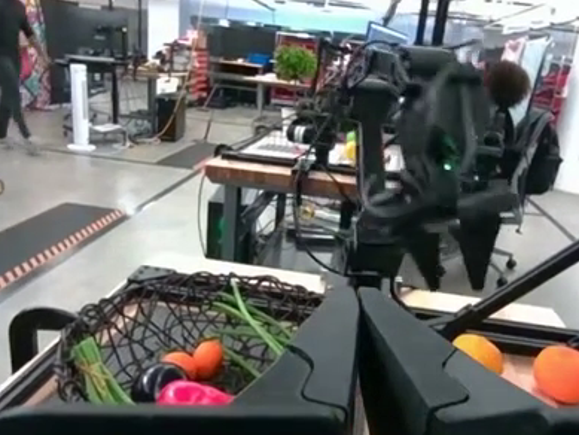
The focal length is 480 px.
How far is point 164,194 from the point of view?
4.156 metres

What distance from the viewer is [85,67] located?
5314 mm

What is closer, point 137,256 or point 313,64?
point 313,64

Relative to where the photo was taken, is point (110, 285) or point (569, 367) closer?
point (569, 367)

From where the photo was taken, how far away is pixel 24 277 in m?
2.605

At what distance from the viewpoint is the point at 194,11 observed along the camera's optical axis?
546.9cm

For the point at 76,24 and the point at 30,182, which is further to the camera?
the point at 76,24

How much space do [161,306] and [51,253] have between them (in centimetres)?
249.5

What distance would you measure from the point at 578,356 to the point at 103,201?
12.176ft

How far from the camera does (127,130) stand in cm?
573.4

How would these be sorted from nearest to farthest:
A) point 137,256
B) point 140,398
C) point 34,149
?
point 140,398, point 137,256, point 34,149

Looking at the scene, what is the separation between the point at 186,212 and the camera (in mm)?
3766

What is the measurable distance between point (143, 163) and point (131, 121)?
40.25 inches

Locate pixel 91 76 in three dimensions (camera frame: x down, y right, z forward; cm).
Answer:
(-162.1, -227.5, 572.4)

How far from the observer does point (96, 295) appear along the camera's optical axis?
2.496 m

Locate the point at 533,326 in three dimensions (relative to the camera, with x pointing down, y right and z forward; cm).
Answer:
(17.7, 39.4, 74.9)

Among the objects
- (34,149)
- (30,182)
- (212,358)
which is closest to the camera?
(212,358)

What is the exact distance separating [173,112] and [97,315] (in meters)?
5.495

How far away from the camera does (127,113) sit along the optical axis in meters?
5.848

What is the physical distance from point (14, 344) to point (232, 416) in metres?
0.722

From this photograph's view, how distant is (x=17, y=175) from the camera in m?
4.292

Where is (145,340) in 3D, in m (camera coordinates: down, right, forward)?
(0.156, -0.183, 0.621)

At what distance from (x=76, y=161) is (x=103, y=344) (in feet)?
15.559
